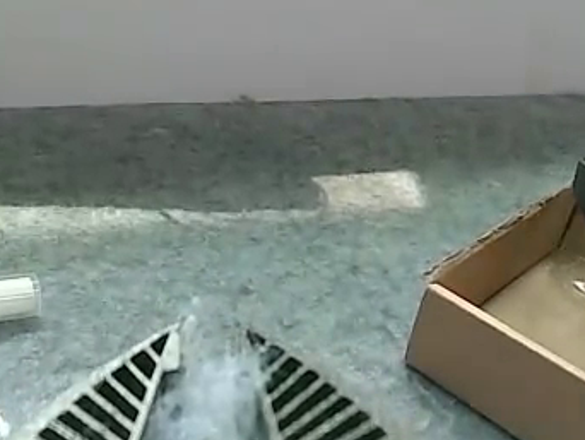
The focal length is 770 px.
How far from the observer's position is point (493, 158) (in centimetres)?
49.6

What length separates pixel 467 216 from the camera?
0.431 meters

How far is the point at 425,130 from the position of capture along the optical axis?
20.18 inches

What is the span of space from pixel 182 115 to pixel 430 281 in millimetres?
225

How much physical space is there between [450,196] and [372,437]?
1.167 ft

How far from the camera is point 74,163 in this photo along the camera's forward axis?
0.405 meters

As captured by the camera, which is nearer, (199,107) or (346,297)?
(346,297)

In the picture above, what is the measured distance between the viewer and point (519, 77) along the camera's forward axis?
1.917 ft

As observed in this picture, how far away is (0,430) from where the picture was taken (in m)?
0.255

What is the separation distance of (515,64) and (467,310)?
336mm

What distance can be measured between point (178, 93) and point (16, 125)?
4.15 inches

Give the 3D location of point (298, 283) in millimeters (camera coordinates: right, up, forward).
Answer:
(3, -29, 354)

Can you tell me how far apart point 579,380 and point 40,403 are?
185 mm

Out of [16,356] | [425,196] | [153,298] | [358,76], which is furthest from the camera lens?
[358,76]

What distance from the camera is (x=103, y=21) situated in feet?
1.450

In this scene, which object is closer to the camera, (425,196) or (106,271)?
(106,271)

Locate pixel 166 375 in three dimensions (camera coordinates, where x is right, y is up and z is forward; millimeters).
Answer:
(-21, -26, 126)

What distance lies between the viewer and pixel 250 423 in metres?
0.120

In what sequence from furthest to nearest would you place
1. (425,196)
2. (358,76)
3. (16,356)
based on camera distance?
(358,76) → (425,196) → (16,356)

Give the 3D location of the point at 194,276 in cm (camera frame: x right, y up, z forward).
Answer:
(-4.4, -2.5, 34.4)

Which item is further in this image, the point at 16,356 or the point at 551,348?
the point at 551,348

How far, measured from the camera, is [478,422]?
30.1cm

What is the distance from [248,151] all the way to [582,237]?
0.184 m
